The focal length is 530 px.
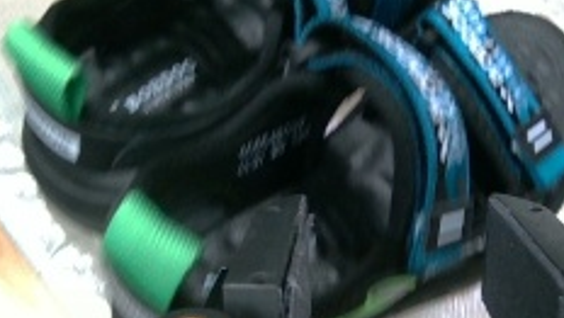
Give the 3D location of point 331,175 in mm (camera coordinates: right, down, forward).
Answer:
(17, 6, 177)

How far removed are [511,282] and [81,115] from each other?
11.0 cm

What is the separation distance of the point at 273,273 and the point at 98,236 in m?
0.145

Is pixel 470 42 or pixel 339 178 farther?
pixel 339 178

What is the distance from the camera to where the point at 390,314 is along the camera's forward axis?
0.610 ft

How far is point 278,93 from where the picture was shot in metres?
0.158

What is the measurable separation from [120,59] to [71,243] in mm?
70

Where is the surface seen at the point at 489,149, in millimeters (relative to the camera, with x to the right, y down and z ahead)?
(64, -3, 156)

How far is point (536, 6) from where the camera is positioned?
0.220 meters

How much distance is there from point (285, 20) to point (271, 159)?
0.140 feet

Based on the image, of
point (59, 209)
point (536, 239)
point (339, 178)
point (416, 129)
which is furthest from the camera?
point (59, 209)

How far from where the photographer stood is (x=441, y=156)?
13.6cm

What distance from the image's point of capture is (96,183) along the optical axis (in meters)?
0.180

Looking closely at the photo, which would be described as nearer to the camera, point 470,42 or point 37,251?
point 470,42

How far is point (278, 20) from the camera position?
15.6 centimetres

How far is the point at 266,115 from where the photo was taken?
0.160m

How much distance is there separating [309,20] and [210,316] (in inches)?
4.15

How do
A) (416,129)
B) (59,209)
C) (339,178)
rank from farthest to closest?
(59,209), (339,178), (416,129)

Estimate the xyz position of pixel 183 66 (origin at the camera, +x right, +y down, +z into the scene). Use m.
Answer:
(-0.035, -0.034, 0.204)

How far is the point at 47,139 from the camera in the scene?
151 millimetres

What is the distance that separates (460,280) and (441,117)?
3.17 inches

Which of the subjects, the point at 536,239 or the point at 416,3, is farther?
the point at 416,3

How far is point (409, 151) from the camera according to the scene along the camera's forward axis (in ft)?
0.449
